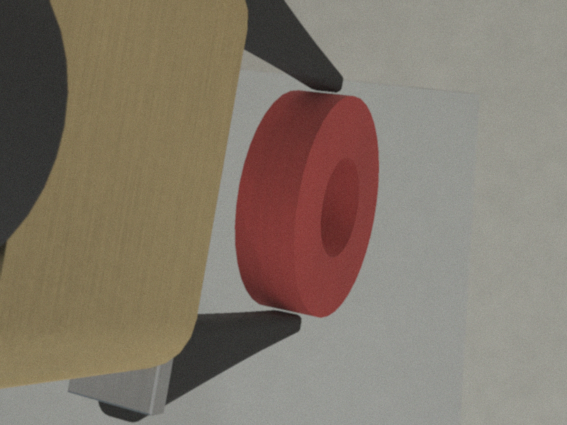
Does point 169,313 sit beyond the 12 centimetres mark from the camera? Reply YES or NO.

YES

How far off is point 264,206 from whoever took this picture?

26.1 centimetres

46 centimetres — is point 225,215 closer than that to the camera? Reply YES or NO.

NO

